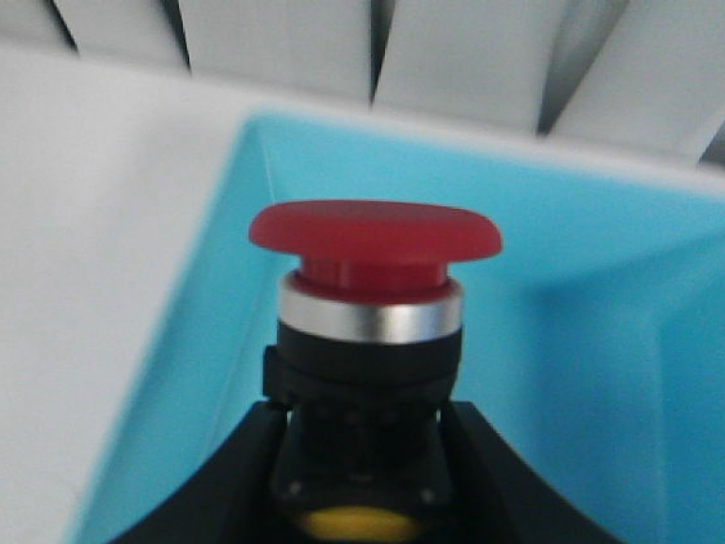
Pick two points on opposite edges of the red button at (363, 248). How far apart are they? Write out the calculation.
Real size: about 3.3 cm
Edge pixels: (267, 248), (500, 248)
Size in pixels = 500 - 267 = 233 px
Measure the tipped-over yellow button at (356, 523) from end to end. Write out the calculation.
Real size: about 1.6 cm
Edge pixels: (296, 520), (422, 528)
Size in pixels = sqrt((422 - 296)^2 + (528 - 520)^2) = 126 px
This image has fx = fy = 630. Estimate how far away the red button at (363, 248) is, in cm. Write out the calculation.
Distance = focal length * real size / size in pixels = 630 * 3.3 / 233 = 8.9 cm
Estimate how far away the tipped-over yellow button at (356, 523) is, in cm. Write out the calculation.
Distance = focal length * real size / size in pixels = 630 * 1.6 / 126 = 8.0 cm
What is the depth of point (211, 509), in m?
0.077
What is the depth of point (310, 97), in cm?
42.5
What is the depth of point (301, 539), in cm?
7.1
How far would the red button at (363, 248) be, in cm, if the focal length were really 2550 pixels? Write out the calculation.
Distance = focal length * real size / size in pixels = 2550 * 3.3 / 233 = 36.1 cm
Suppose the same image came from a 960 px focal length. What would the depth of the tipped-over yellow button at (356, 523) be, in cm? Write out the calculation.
Distance = focal length * real size / size in pixels = 960 * 1.6 / 126 = 12.2 cm
